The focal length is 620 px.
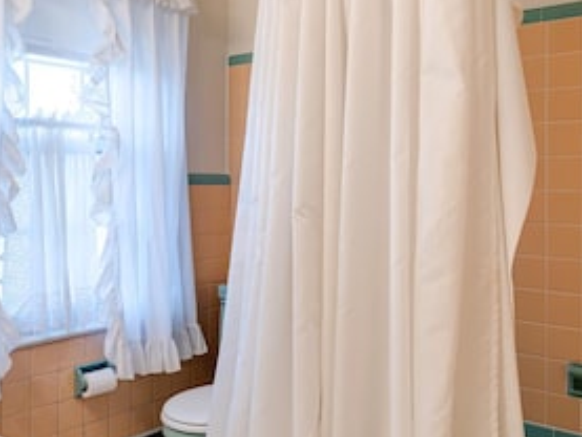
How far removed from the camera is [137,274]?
2349 mm

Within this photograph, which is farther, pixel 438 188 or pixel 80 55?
pixel 80 55

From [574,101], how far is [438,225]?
100 cm

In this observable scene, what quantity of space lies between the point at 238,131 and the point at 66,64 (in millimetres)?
902

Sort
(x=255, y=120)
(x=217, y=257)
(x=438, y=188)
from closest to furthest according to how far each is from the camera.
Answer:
(x=438, y=188) < (x=255, y=120) < (x=217, y=257)

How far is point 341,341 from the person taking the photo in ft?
4.94

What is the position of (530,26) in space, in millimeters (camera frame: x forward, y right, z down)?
(2172, 799, -653)

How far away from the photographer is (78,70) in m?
2.25

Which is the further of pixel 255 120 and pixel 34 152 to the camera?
pixel 34 152

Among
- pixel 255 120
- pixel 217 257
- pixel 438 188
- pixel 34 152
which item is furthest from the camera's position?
pixel 217 257

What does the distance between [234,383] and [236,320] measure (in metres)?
0.17

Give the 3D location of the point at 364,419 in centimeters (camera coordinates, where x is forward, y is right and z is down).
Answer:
(152, 17, 48)

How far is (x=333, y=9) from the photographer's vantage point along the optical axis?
1571 millimetres

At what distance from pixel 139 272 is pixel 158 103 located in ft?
2.16

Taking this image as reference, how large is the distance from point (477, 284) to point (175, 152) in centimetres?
144

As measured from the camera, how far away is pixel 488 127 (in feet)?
4.71

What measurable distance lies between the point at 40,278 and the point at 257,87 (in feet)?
3.41

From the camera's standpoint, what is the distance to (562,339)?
85.0 inches

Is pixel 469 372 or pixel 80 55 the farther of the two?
pixel 80 55

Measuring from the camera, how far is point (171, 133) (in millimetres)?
2482

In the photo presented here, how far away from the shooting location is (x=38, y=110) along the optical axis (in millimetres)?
2108

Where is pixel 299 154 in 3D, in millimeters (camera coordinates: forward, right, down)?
(1573, 15, -163)

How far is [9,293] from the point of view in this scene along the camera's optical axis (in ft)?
6.72
